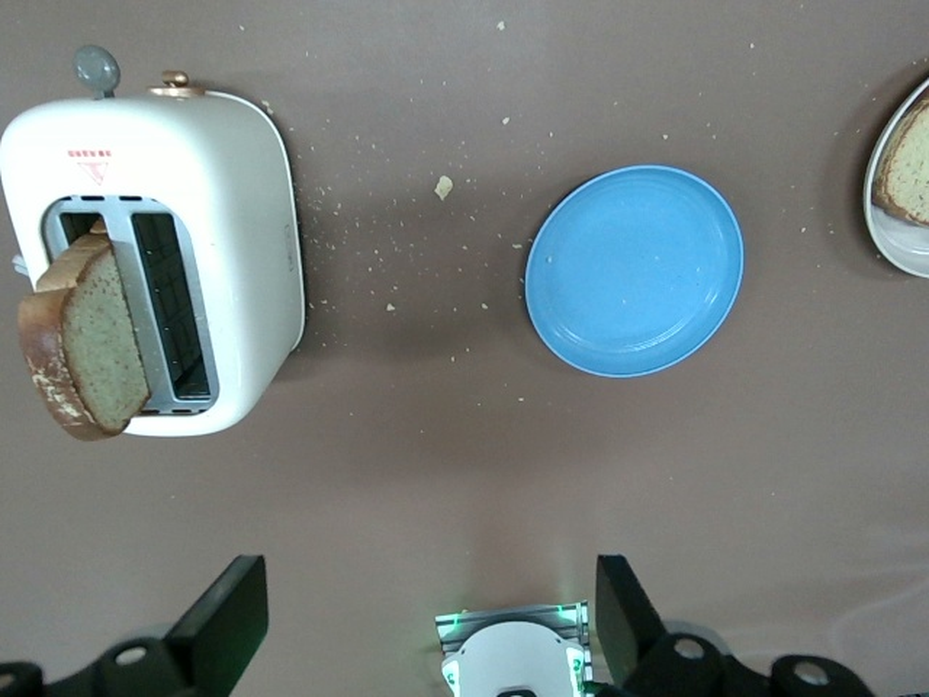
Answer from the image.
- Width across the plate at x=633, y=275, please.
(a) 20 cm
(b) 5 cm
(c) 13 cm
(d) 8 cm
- a
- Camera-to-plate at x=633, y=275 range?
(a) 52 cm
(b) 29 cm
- a
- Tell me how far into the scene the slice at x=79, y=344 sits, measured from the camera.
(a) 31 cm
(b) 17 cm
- a
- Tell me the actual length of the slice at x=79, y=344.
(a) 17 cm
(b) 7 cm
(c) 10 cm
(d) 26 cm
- c
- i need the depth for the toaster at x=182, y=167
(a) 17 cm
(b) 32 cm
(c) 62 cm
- b
